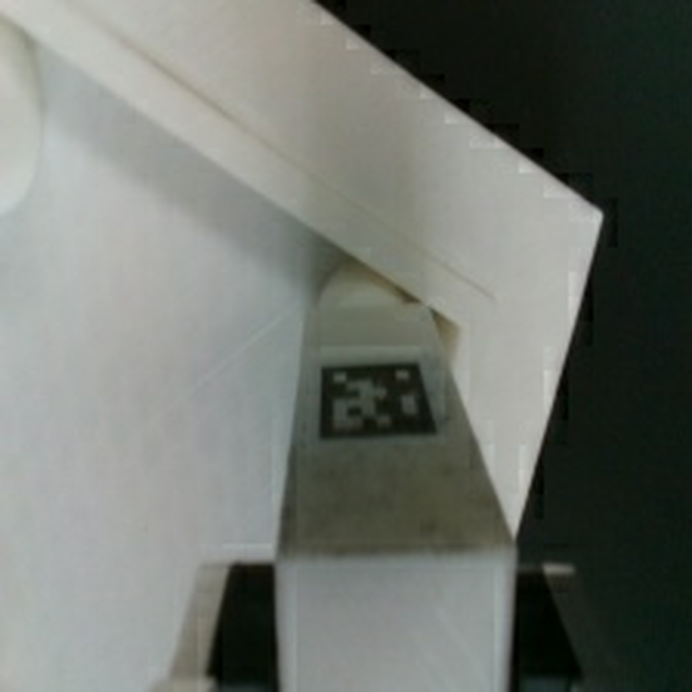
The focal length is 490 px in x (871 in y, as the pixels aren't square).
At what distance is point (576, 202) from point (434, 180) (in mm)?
34

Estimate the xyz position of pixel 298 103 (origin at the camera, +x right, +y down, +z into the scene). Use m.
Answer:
(-0.012, -0.030, 0.111)

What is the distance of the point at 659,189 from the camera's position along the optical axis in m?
0.145

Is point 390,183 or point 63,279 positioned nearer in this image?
point 390,183

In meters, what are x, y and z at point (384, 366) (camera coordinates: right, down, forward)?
(0.006, 0.003, 0.088)

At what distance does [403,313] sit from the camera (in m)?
0.117

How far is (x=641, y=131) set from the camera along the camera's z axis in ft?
0.466

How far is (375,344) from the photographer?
3.69 inches

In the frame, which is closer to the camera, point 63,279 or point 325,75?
point 325,75

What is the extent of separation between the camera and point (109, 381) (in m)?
0.148

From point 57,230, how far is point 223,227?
4.8 centimetres

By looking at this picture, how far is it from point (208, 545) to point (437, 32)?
112 mm

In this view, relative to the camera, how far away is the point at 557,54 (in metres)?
0.138

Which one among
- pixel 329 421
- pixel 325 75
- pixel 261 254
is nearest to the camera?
pixel 329 421

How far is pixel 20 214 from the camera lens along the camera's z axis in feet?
0.459

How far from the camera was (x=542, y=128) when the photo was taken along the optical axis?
141 mm

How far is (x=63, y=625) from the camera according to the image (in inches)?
6.33

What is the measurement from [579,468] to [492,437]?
5.1cm

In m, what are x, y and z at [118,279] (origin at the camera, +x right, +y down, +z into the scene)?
(-0.068, -0.010, 0.143)

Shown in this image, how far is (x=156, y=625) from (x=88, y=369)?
0.052 meters

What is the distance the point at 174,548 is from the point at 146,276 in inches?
1.97

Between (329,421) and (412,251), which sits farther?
(412,251)

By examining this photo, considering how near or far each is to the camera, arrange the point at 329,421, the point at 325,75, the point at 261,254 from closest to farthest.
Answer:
the point at 329,421 → the point at 325,75 → the point at 261,254
